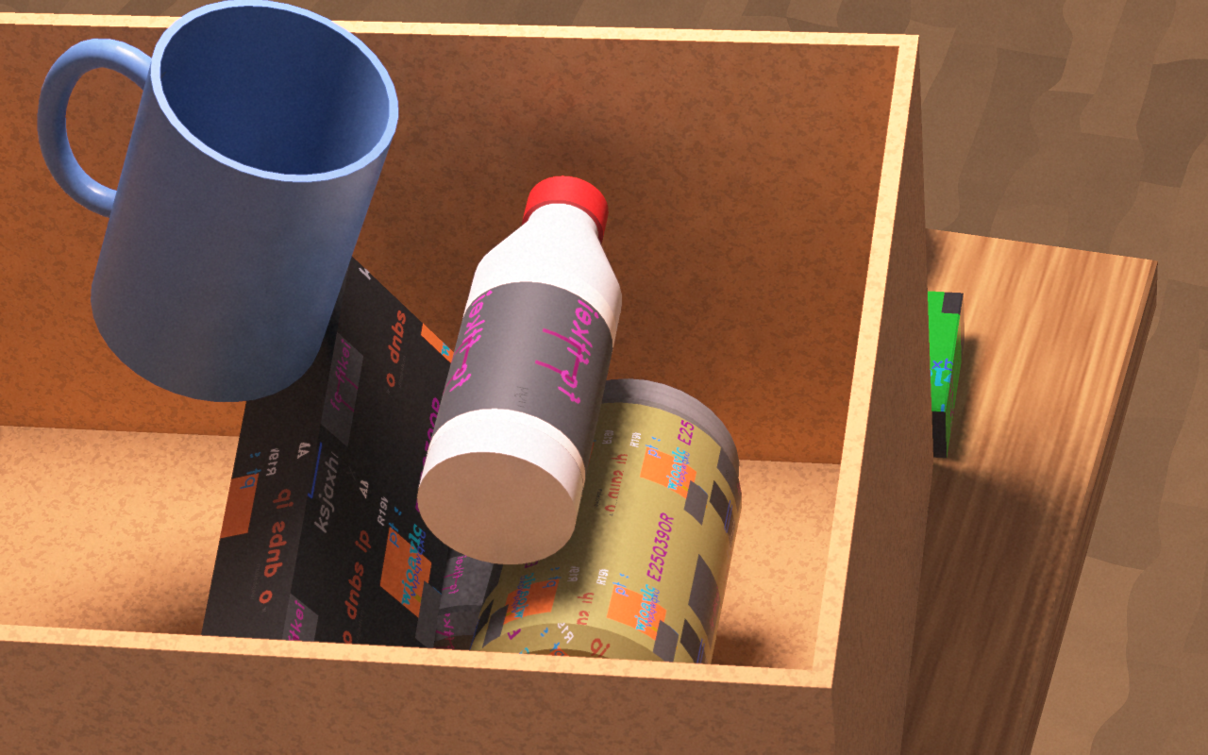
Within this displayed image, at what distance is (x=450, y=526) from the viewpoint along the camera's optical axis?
3.739ft

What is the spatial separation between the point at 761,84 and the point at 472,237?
5.56 inches

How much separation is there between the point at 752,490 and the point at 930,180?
47.64 inches

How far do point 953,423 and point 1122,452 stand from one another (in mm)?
971

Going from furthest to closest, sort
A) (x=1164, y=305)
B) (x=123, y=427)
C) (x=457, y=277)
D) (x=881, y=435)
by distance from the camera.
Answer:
(x=1164, y=305) > (x=123, y=427) > (x=457, y=277) > (x=881, y=435)

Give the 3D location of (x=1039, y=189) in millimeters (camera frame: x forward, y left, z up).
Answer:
(2514, -322, 139)

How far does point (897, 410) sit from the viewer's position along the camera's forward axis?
3.878ft

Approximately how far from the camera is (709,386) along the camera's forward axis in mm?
1336

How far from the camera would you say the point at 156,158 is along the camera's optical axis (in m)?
1.120

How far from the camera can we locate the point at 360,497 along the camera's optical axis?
1209mm

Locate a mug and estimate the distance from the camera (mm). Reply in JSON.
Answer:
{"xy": [212, 226], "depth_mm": 1121}

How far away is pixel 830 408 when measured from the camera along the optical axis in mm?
1334

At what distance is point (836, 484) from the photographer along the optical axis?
134.9 centimetres

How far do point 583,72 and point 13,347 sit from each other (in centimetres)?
29.5

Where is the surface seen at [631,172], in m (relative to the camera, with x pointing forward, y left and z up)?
(1.261, -0.010, 0.076)

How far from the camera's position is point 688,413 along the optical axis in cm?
122.7

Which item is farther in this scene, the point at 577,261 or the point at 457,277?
the point at 457,277

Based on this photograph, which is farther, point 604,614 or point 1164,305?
point 1164,305
